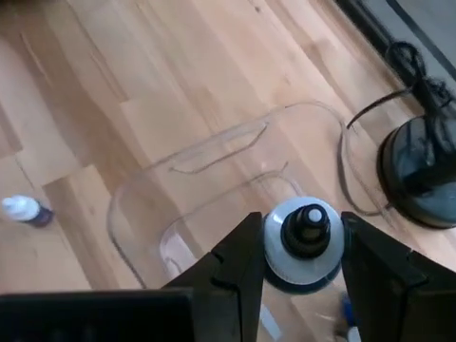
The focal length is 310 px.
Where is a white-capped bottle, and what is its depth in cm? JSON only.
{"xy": [24, 209], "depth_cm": 21.9}
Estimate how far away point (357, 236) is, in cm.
8.4
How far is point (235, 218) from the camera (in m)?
0.29
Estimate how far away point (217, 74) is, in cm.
34.1
